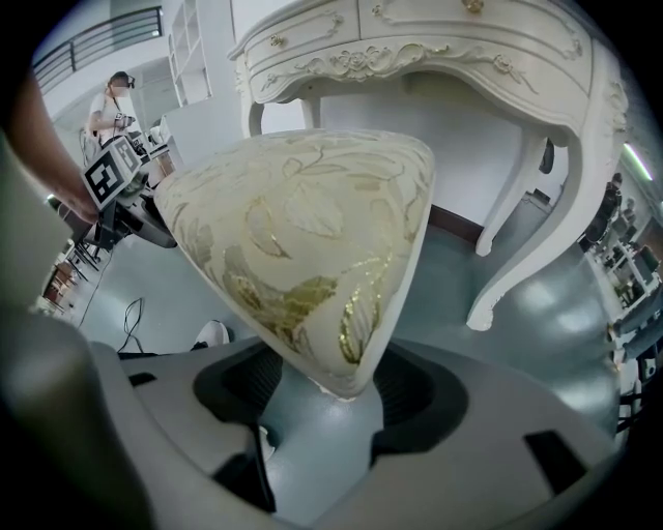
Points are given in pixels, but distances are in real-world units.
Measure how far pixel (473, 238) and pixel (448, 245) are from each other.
15.5 cm.
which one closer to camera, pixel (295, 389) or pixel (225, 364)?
Pixel (225, 364).
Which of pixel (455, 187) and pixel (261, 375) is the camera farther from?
Pixel (455, 187).
